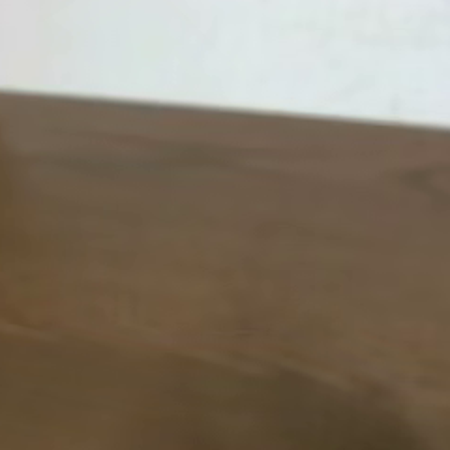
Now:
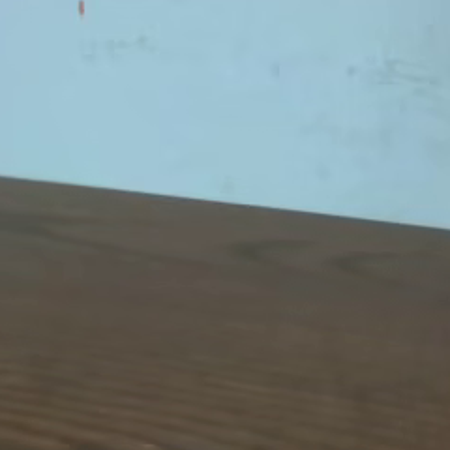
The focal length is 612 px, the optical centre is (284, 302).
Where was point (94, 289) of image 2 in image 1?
[276, 224]
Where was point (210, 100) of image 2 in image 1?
[377, 22]
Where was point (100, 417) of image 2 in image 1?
[292, 347]
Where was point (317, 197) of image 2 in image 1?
out of view
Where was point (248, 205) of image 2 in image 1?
[412, 124]
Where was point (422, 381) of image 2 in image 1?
out of view
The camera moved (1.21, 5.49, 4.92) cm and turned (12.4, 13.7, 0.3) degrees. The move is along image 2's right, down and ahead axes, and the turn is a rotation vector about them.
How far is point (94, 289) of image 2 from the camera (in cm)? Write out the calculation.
Same point in image 1: (276, 224)
Lens distortion: small
Without the rotation = (276, 224) rotated by (-12.4, -13.7, -0.3) degrees = (126, 358)
Parallax in y = 358 - 289 = 69 px
Pixels from centre = 358 - 302 = 56 px
Depth = (focal length · move down - pixels from centre · move ahead) / parallax = (612 · 5.49 - 56 · 4.92) / 69 = (3359.88 - 275.52) / 69 = 3084.36 / 69 = 44.7 cm
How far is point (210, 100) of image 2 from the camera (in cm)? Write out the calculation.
Same point in image 1: (377, 22)
Lens distortion: small
Without the rotation = (377, 22) rotated by (-12.4, -13.7, -0.3) degrees = (227, 172)
Parallax in y = 172 - 100 = 72 px
Pixels from centre = 172 - 302 = -130 px
Depth = (focal length · move down - pixels from centre · move ahead) / parallax = (612 · 5.49 - (-130) · 4.92) / 72 = (3359.88 - (-639.6)) / 72 = 3999.48 / 72 = 55.5 cm
